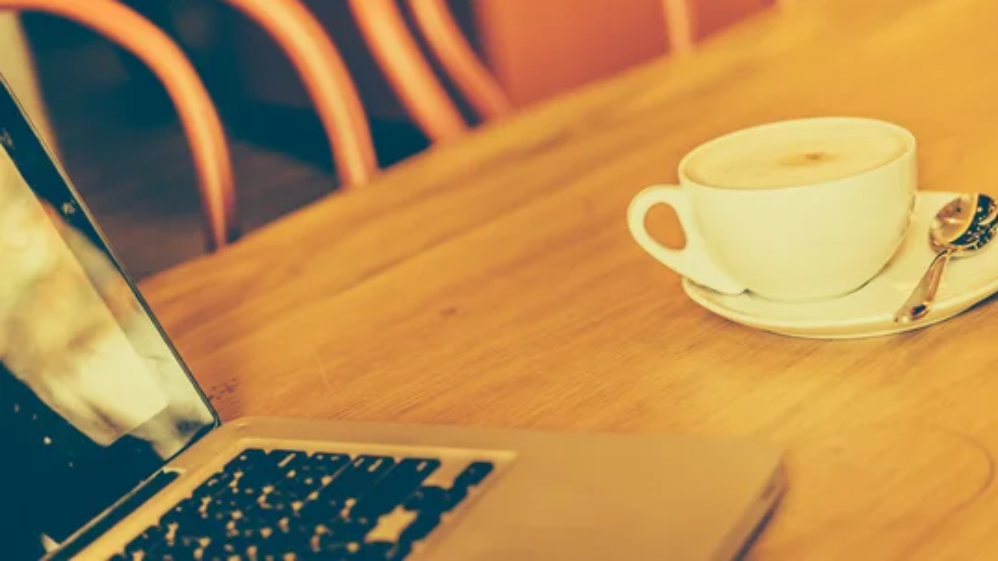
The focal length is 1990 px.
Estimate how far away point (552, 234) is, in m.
1.018
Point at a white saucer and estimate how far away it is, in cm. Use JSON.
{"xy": [894, 285], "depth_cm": 85.7}
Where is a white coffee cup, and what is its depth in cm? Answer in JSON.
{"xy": [788, 207], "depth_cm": 82.6}
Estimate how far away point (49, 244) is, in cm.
85.8
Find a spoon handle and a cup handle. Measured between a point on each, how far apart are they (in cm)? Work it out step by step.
Spoon handle: at (924, 290), depth ≈ 83.3 cm
Cup handle: at (694, 242), depth ≈ 88.2 cm
Offset in the image plane ≈ 9.5 cm
Depth offset = 88.2 − 83.3 = 4.9 cm
Total distance = √(offset in the image plane² + depth offset²) = √(9.5² + 4.9²) = 10.7 cm
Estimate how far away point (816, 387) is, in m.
0.806
